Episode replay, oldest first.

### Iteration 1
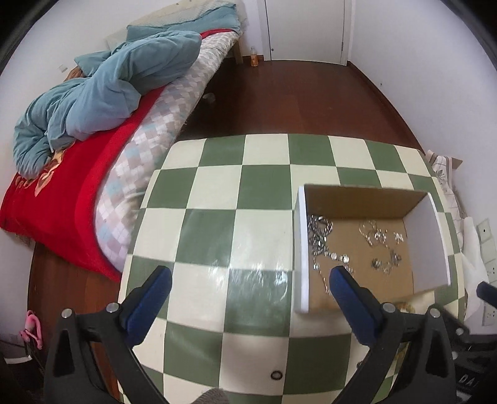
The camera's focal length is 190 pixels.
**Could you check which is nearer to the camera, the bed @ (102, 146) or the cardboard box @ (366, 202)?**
The cardboard box sits closer.

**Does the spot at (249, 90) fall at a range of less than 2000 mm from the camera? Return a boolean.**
True

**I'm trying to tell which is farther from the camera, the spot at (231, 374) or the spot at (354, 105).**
The spot at (354, 105) sits farther back.

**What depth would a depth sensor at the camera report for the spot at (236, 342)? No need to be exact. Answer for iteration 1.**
The spot at (236, 342) sits about 181 mm away.

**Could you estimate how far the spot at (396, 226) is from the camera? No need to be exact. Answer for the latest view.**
I'd estimate 217 mm.


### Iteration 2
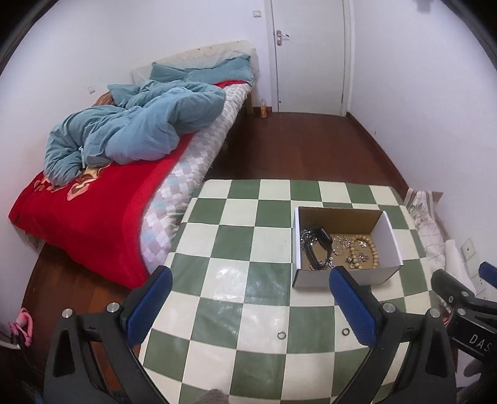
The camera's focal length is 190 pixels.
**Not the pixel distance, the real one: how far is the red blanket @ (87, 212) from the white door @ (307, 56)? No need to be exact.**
2321 mm or so.


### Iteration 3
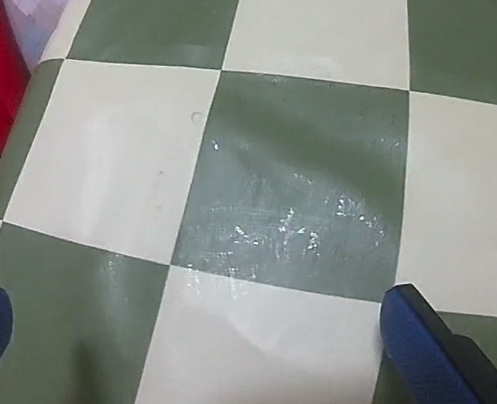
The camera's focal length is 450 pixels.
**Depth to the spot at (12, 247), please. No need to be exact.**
The spot at (12, 247) sits about 162 mm away.

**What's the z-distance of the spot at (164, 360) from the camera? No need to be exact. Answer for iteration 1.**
Depth: 170 mm.


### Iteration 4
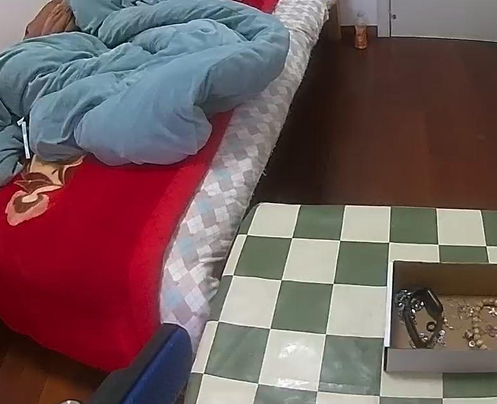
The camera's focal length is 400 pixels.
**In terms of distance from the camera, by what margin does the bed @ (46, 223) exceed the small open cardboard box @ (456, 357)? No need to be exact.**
350 mm behind.

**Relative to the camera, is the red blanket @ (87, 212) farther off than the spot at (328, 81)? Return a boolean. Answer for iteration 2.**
False

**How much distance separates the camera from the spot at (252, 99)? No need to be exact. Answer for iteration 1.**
1183 mm, roughly.

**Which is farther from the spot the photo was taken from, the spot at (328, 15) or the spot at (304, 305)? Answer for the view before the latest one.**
I'd go with the spot at (328, 15).

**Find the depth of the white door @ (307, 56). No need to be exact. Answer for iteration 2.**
The camera is 1512 mm from the white door @ (307, 56).

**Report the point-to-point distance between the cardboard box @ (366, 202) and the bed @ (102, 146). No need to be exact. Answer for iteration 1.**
510 mm

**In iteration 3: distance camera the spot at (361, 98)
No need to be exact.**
Somewhere near 164 mm.

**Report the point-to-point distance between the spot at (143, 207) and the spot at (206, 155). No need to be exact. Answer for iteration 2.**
The distance is about 320 mm.

